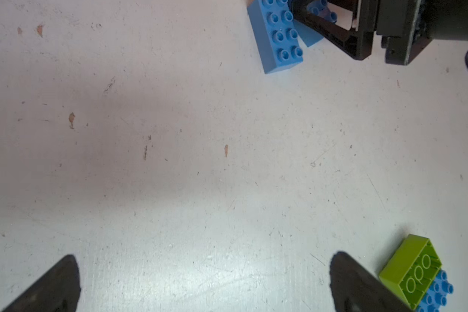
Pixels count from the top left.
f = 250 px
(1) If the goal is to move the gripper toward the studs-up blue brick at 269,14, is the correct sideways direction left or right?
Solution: right
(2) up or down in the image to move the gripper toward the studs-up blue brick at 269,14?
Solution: up
